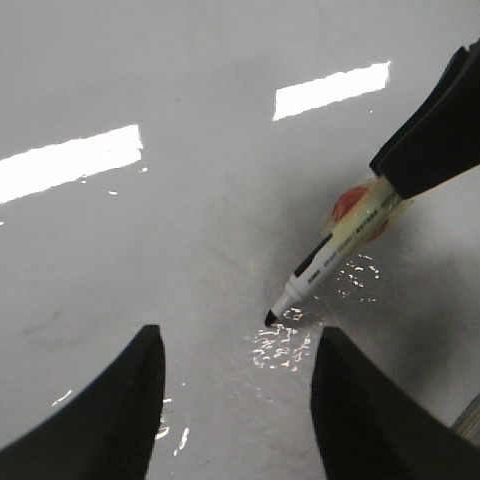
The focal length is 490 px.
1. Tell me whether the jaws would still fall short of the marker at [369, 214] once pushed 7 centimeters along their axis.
yes
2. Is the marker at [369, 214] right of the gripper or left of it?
right
